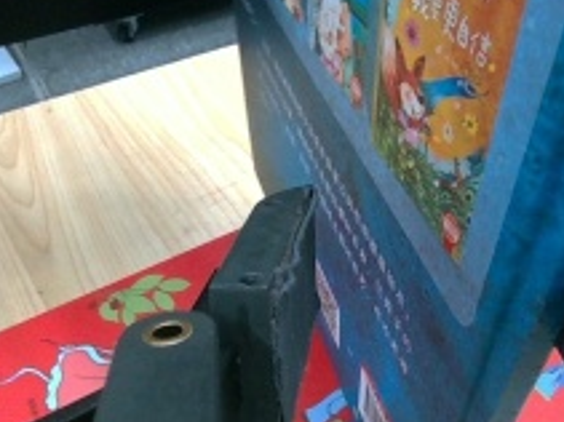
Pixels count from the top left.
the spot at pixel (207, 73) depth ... 0.453 metres
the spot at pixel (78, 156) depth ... 0.397 metres
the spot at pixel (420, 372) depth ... 0.118 metres
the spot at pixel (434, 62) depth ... 0.075 metres
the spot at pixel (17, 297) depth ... 0.324 metres
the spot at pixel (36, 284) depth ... 0.329 metres
